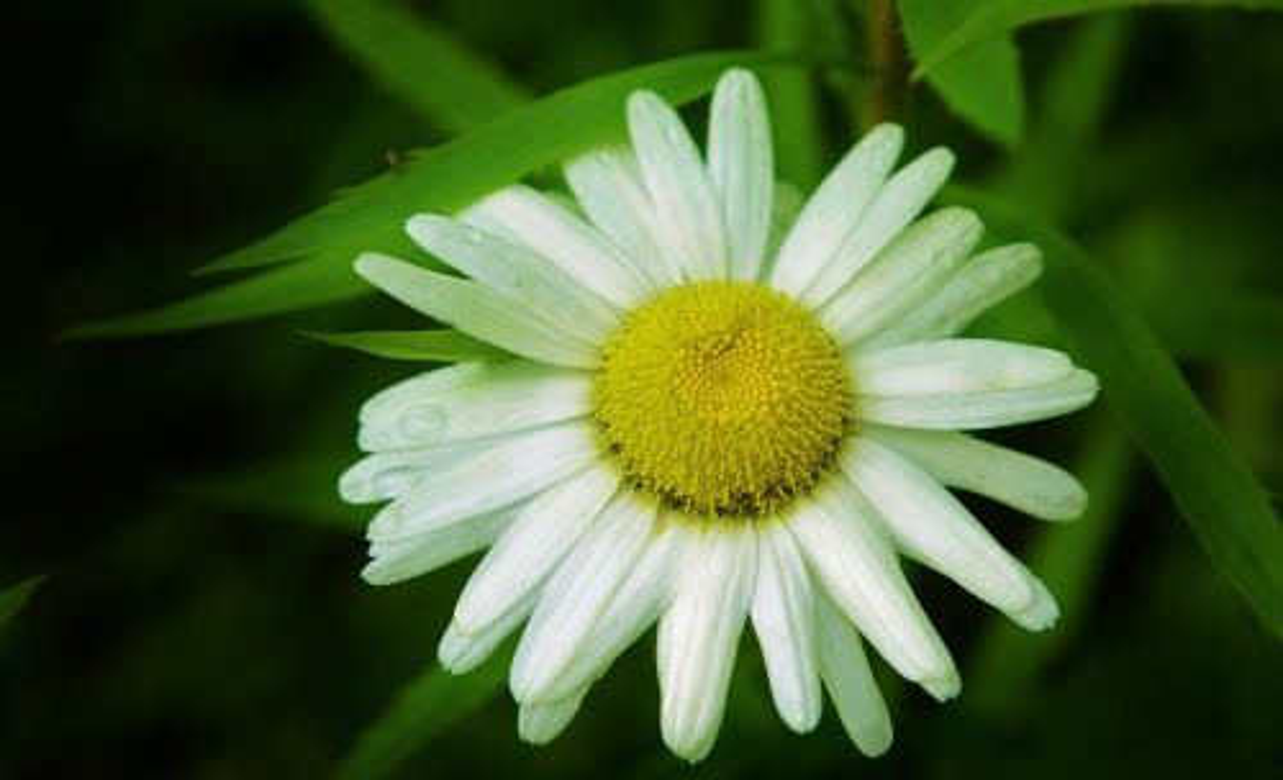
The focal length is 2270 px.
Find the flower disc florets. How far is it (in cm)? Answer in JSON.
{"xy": [722, 398], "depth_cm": 15.9}
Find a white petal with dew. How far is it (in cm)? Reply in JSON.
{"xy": [978, 406], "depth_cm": 15.6}
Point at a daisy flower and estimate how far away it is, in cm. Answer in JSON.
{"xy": [712, 424], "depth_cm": 15.9}
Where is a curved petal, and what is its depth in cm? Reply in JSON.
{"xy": [475, 311], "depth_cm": 15.9}
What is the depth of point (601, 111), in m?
0.169
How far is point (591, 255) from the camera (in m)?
0.167
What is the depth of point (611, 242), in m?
0.168
